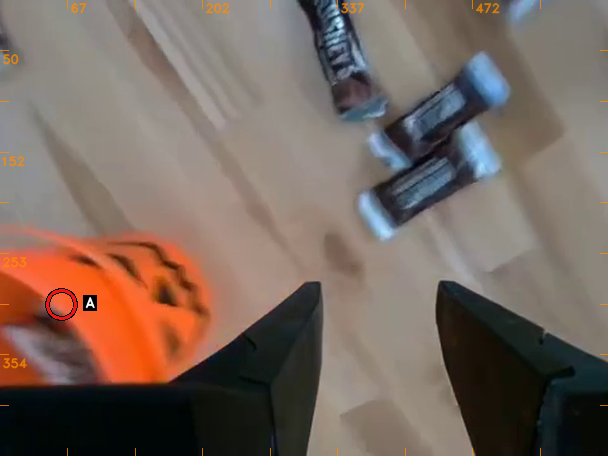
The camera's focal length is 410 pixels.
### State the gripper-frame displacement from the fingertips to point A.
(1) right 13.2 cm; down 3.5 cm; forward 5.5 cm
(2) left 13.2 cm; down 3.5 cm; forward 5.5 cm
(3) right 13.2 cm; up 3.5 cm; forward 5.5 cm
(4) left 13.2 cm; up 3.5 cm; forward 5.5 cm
(2)

